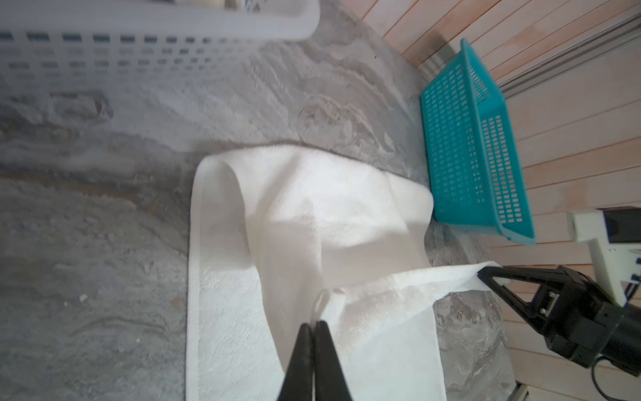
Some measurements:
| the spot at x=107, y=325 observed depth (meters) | 0.14 |
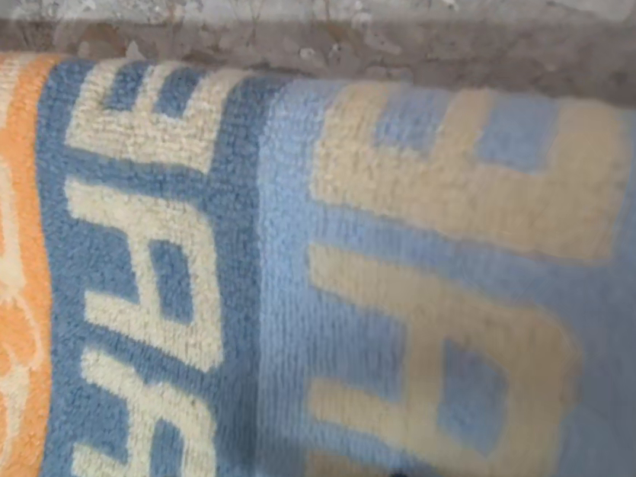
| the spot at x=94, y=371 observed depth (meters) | 0.12 |
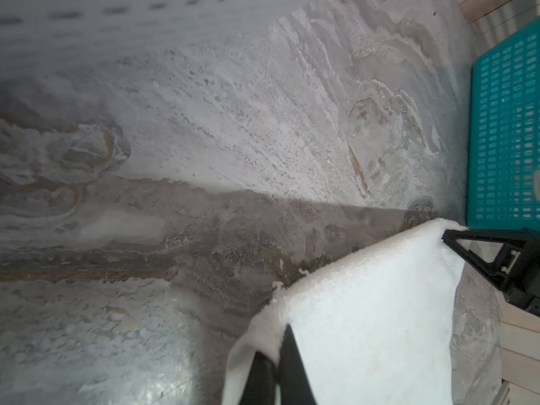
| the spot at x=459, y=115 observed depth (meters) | 0.36 |
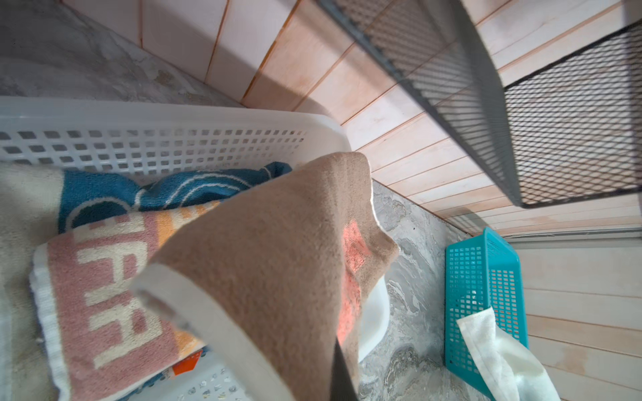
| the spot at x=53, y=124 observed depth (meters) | 0.14 |
